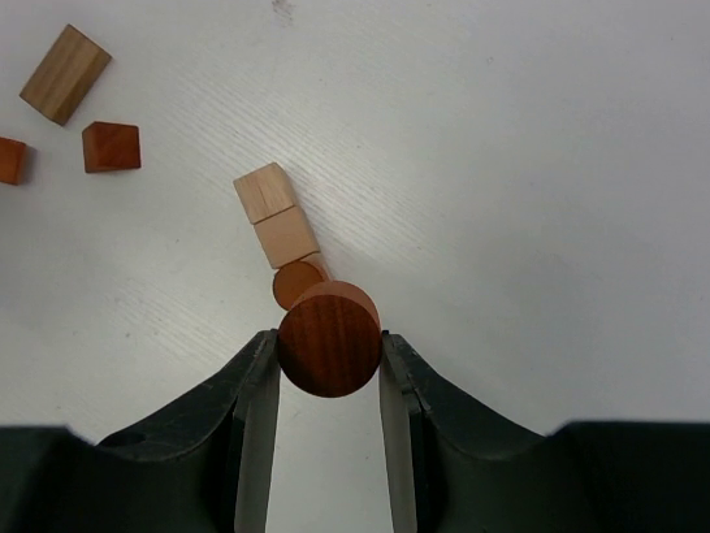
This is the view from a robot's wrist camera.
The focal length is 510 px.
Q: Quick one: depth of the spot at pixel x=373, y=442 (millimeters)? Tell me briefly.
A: The depth of the spot at pixel x=373, y=442 is 338 millimeters.
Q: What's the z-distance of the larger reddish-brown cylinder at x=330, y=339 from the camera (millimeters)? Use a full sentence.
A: The camera is separated from the larger reddish-brown cylinder at x=330, y=339 by 140 millimeters.
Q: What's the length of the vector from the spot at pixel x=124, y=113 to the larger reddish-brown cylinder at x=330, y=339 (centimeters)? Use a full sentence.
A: The actual distance between the spot at pixel x=124, y=113 and the larger reddish-brown cylinder at x=330, y=339 is close to 28.1 centimeters.
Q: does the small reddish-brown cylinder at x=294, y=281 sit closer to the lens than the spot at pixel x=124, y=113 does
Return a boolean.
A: True
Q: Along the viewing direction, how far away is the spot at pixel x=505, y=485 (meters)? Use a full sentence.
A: The spot at pixel x=505, y=485 appears at a camera distance of 0.046 meters.
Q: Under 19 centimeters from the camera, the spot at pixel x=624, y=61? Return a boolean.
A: False
